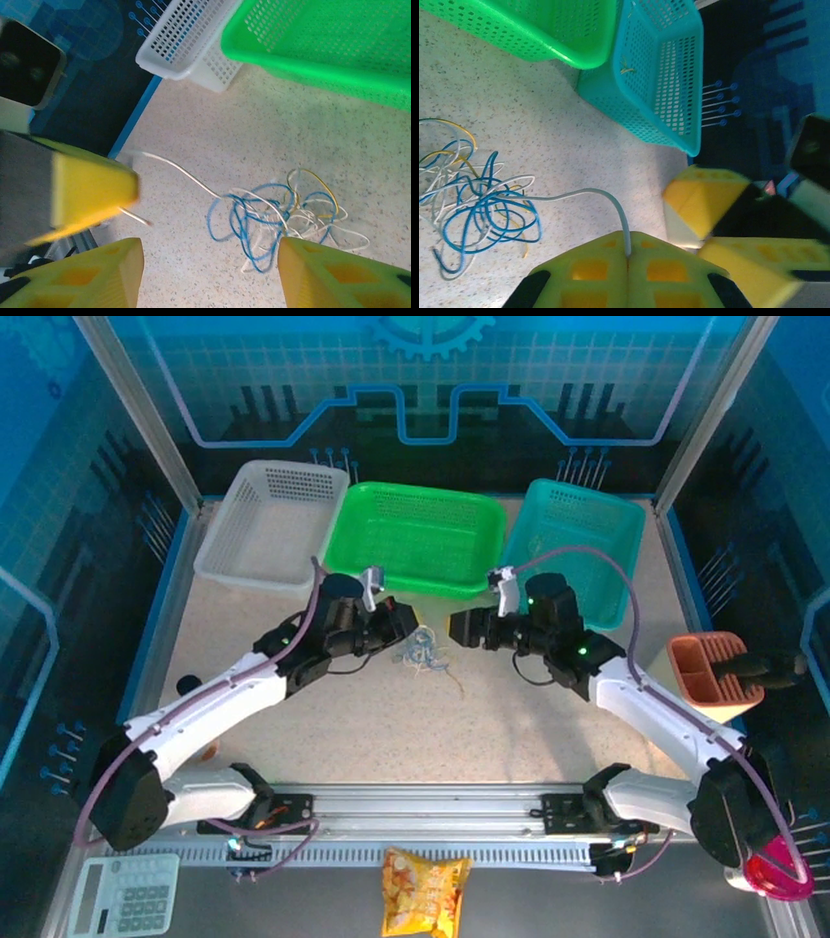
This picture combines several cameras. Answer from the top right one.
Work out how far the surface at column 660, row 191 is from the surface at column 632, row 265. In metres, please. approximately 0.484 metres
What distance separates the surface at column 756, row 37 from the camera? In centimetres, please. approximately 63.4 centimetres
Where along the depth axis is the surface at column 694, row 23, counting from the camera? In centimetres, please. approximately 56.2 centimetres
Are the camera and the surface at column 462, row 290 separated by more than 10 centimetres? yes
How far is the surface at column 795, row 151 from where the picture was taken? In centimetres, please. approximately 16.8 centimetres
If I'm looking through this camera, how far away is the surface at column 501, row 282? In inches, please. approximately 10.2 inches
